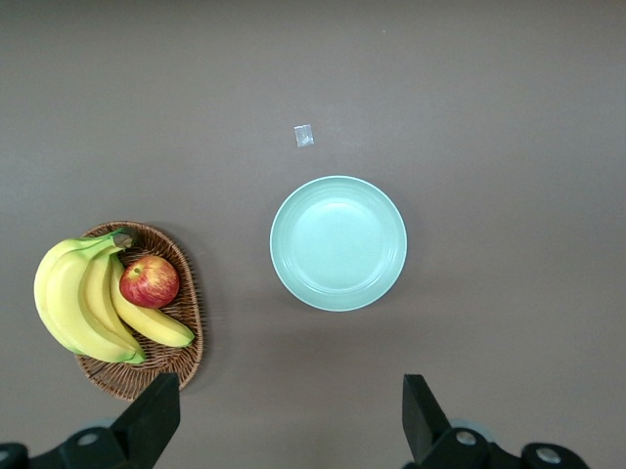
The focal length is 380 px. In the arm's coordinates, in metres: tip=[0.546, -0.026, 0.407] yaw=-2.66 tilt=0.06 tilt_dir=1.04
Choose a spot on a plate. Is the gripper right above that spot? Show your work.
Plate: pixel (337, 236)
Going straight down, the gripper lands at: (323, 247)
Error right in the picture ≈ 0.021 m
Error up in the picture ≈ 0.015 m
Picture right, in the arm's axes = (cos(yaw), sin(yaw)) = (cos(-2.66), sin(-2.66)) = (-0.886, -0.463)
Picture up, in the arm's axes = (-sin(yaw), cos(yaw)) = (0.463, -0.886)
Move = error right × picture right + error up × picture up = 0.021 × (-0.886, -0.463) + 0.015 × (0.463, -0.886) = (-0.012, -0.023) m
New position = tip + move = (0.546, -0.026) + (-0.012, -0.023) = (0.534, -0.049) m
Length of the move = √((-0.012)² + (-0.023)²) = 0.026 m
Lined up (within 0.02 m)? 0.026 ≥ 0.02, so no
